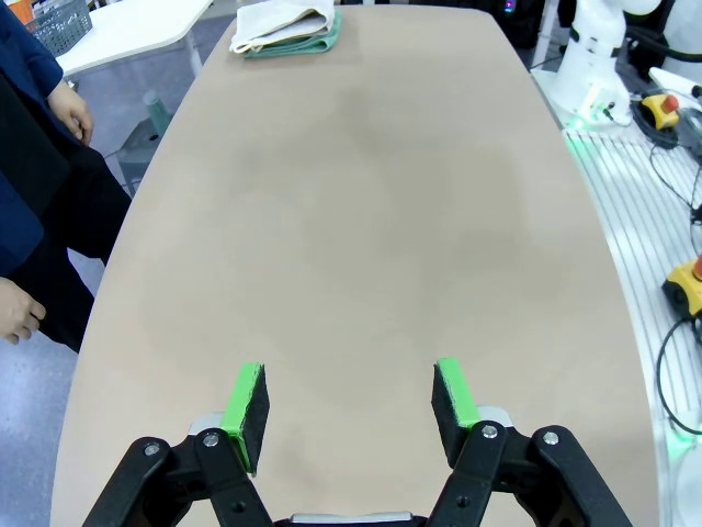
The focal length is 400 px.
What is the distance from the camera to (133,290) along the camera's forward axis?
0.401m

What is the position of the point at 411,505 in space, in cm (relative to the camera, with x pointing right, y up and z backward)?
(5.1, -18.9, -28.1)

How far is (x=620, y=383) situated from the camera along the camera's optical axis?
0.317 meters

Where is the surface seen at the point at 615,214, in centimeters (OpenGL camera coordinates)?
(48.0, 10.2, -59.9)

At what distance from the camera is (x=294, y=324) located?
37.2cm

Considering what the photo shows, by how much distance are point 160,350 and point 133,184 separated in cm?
125.6

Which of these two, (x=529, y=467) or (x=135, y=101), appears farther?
(x=135, y=101)

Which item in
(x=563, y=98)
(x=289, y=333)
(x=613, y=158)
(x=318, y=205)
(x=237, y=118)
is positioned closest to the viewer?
(x=289, y=333)

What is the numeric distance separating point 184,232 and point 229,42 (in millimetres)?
508

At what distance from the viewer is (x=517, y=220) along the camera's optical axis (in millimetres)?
426

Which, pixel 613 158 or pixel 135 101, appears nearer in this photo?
pixel 613 158

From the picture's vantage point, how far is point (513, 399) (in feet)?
1.054

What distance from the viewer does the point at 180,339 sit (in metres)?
0.367

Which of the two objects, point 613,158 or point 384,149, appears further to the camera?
point 613,158

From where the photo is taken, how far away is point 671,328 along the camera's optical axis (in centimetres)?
47.5

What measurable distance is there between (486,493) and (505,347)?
0.976ft

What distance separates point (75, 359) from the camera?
129.7 cm

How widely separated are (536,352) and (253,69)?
62.1 centimetres

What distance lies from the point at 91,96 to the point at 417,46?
2826 millimetres

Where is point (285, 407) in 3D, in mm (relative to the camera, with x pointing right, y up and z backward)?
(-55, -119, -330)

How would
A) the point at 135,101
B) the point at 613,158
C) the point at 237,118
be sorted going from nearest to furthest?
the point at 237,118 < the point at 613,158 < the point at 135,101

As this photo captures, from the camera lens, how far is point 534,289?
37.8 centimetres

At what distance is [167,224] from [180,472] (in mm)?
415
